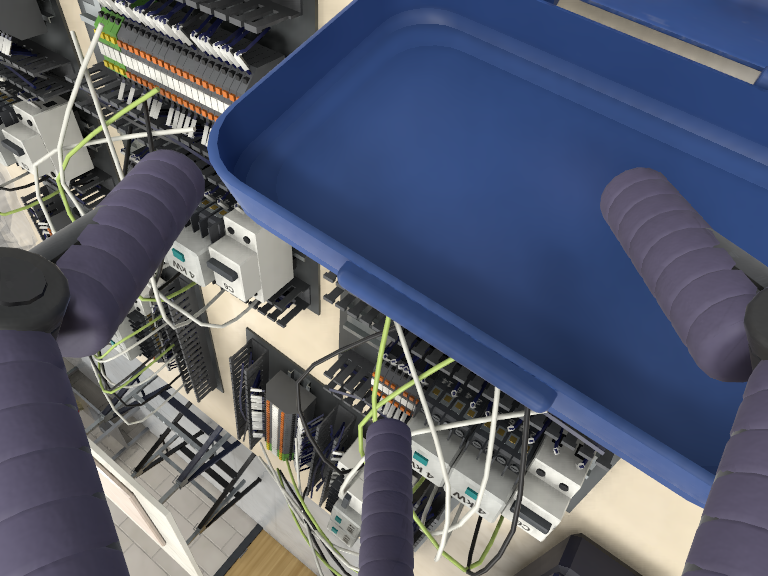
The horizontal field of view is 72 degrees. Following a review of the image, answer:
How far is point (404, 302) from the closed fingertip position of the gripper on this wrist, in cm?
2.0

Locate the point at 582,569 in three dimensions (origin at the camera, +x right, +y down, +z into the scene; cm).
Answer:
(17.7, 25.1, 47.5)

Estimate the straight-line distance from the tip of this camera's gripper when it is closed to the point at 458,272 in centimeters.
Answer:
5.8

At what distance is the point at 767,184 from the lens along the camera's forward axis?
198 mm

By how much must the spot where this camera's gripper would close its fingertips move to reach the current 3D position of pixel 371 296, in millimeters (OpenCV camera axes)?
(-7, 2, 22)

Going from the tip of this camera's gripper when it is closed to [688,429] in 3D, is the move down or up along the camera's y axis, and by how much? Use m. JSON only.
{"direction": "down", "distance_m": 0.041}

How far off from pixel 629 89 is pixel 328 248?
0.14 metres

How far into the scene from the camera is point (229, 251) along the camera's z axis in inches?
17.05

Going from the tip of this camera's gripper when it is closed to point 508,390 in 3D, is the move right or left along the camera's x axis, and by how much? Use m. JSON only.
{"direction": "right", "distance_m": 0.030}

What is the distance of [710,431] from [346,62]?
0.621 feet

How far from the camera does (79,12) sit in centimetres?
48.1

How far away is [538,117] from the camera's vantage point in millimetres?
216

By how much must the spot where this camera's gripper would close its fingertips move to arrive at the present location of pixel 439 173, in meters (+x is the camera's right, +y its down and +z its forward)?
(0.018, -0.044, 0.073)

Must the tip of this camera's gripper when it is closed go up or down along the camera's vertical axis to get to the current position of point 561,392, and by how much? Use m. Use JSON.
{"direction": "down", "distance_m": 0.026}

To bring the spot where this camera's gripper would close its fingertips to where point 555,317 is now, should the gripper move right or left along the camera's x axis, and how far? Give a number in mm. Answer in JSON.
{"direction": "right", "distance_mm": 53}

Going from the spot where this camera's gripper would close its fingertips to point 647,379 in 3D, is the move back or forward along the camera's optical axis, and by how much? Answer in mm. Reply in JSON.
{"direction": "forward", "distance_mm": 35}

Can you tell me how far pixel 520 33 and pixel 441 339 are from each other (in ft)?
0.49

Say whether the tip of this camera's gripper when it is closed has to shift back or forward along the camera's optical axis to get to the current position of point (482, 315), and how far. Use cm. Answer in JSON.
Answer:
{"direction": "forward", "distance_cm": 4.5}

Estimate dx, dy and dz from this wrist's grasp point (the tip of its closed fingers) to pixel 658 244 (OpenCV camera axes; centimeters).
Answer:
(4.4, -0.8, -3.9)

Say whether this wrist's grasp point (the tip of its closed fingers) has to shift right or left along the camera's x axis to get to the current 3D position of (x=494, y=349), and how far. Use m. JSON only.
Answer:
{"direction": "right", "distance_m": 0.026}
